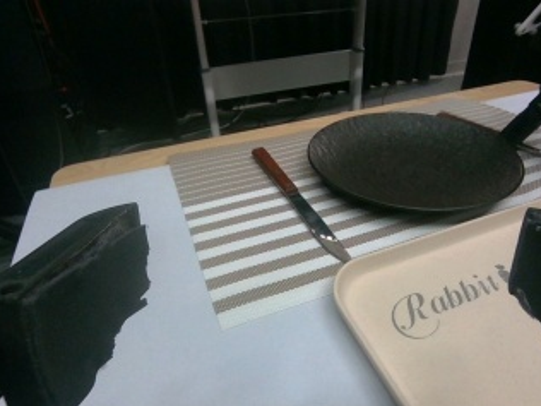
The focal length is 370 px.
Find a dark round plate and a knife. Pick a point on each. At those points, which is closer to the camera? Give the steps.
Dark round plate: pixel (411, 161), depth ~ 39.1 cm
Knife: pixel (321, 233), depth ~ 30.9 cm
Comparison: 30.9 < 39.1
Closer to the camera: knife
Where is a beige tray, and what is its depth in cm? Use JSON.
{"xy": [473, 358], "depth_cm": 21.1}
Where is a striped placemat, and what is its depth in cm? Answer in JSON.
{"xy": [269, 268], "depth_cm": 28.0}
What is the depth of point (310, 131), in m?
0.49
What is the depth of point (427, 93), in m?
2.42
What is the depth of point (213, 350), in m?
0.22
